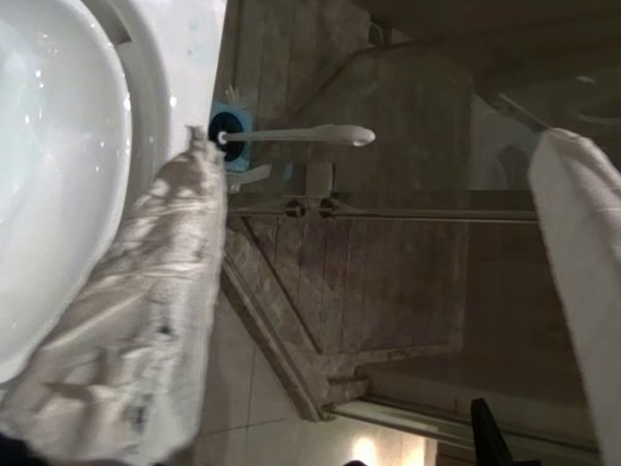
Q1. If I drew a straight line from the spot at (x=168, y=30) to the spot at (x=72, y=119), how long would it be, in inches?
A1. Best guess: 5.7 in.

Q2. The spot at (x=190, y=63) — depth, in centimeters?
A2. Roughly 67.1 cm.

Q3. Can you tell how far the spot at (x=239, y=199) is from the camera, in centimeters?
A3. Approximately 109.3 cm.

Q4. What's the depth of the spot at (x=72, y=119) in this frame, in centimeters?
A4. It's roughly 69.3 cm from the lens.

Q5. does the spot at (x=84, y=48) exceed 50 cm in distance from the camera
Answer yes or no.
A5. yes

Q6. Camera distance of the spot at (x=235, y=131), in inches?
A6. It's about 41.0 in away.

